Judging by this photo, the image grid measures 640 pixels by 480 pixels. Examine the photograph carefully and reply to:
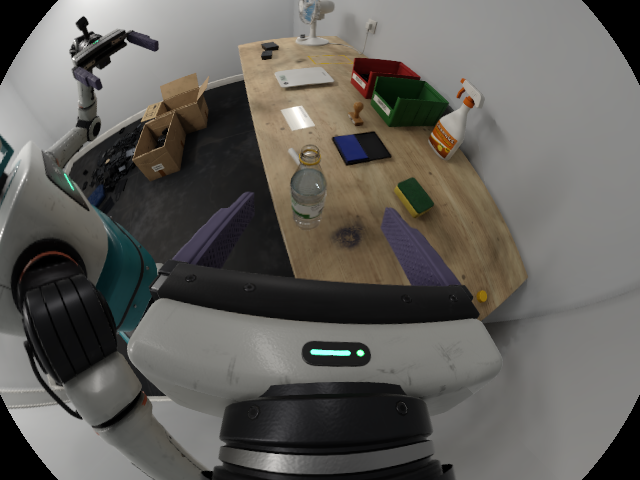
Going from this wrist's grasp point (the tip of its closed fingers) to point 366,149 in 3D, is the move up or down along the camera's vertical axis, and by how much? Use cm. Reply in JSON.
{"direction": "up", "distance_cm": 23.1}

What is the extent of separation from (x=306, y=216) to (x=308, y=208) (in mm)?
31

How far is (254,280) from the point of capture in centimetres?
7.5

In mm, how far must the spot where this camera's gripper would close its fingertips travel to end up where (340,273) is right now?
256

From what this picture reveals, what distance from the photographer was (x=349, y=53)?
89.2 cm

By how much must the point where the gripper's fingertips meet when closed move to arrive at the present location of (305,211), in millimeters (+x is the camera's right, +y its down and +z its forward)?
(-26, -22, 176)

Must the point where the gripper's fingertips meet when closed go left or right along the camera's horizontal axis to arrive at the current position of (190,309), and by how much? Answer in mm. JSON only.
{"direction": "left", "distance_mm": 41}

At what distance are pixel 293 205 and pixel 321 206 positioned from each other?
5.2 cm

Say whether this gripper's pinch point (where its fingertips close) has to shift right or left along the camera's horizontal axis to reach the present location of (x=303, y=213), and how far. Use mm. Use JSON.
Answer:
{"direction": "left", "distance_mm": 30}

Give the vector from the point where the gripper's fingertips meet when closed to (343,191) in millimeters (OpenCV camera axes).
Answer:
(58, -90, 307)

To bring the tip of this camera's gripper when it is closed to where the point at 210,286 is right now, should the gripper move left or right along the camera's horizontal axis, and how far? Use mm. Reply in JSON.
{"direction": "left", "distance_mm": 39}

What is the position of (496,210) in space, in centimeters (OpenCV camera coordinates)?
(59.6, -10.0, 54.7)

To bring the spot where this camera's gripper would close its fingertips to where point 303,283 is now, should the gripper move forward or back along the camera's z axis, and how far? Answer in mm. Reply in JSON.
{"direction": "back", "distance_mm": 129}

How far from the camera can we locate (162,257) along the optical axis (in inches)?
50.86

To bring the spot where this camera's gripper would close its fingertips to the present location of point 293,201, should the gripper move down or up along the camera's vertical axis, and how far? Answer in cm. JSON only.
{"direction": "up", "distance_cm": 3.9}

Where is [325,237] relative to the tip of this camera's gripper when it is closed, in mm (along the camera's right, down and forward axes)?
(12, 24, 260)

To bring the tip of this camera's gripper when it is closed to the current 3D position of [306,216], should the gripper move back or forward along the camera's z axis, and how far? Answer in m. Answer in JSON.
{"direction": "forward", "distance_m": 0.194}

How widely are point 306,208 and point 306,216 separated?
0.100 ft

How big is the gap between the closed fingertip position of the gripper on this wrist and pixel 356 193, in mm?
332

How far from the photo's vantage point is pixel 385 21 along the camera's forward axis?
0.62 m
